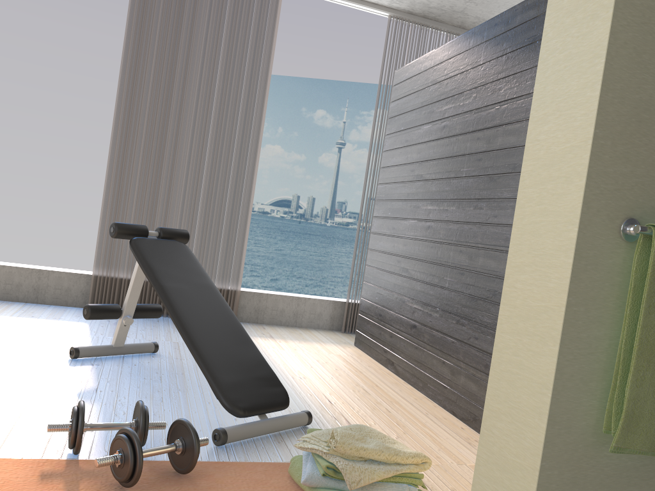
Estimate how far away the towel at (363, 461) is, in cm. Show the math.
Edges: (321, 429), (421, 479)
Actual size ≈ 38.1 cm
Apparent size = √((421 - 321)² + (479 - 429)²) = 112 px
Focal length ≈ 570 px
Depth = focal length × actual size / apparent size = 570 × 38.1 / 112 = 193.9 cm
